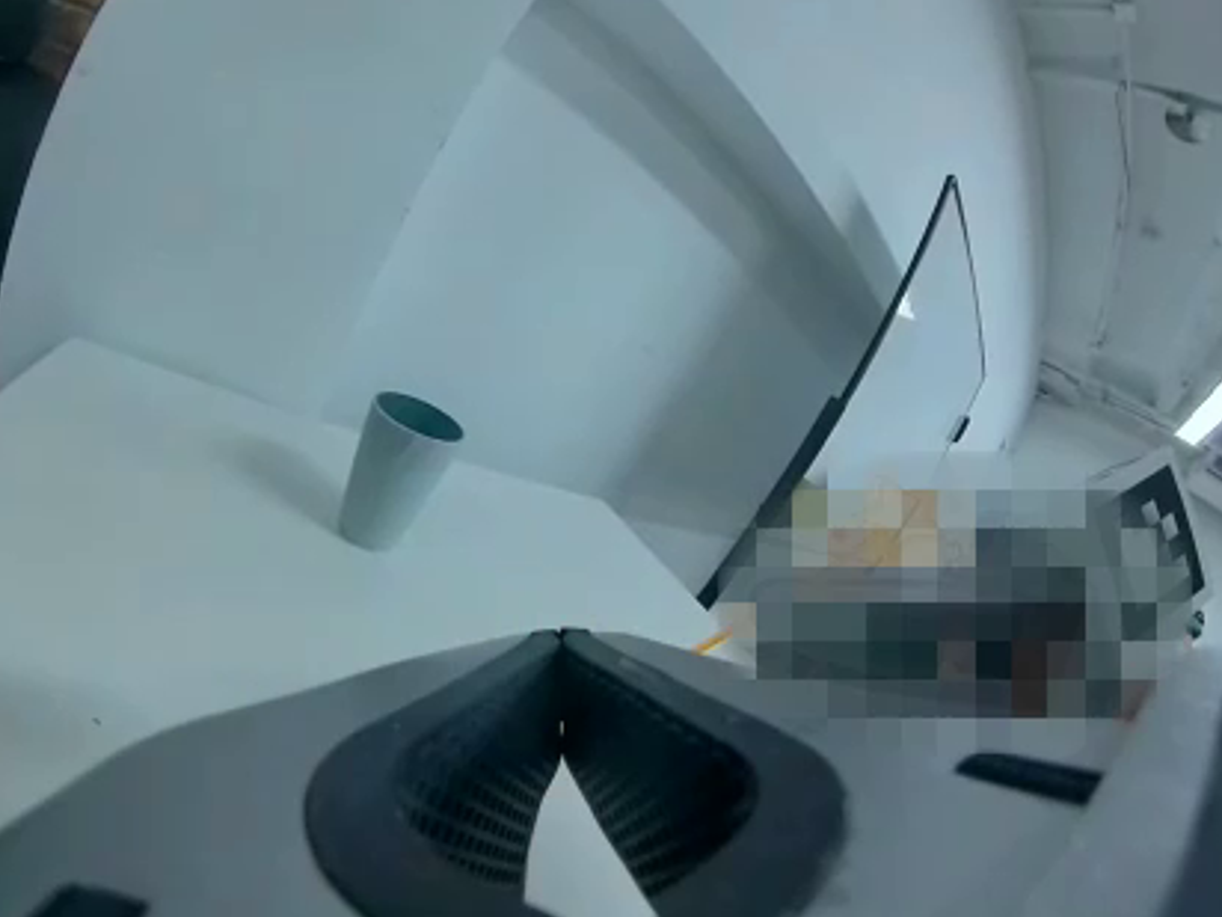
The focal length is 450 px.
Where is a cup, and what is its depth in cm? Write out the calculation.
Pixel: (398, 470)
Edges: (355, 455), (429, 493)
Apparent size = sqrt((429 - 355)^2 + (493 - 455)^2) = 83 px
Physical size: about 6.4 cm
Distance = focal length * physical size / apparent size = 450 * 6.4 / 83 = 34.7 cm
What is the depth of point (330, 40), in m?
0.342
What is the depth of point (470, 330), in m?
0.729
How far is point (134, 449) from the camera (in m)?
0.279
